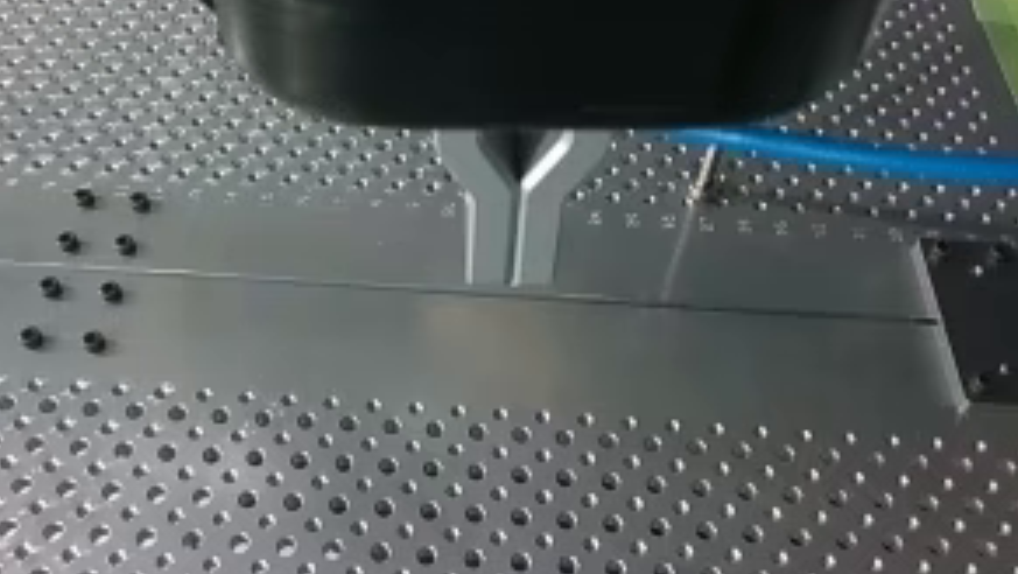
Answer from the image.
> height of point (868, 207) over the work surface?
0.0 centimeters
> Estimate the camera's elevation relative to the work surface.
44.0 centimeters
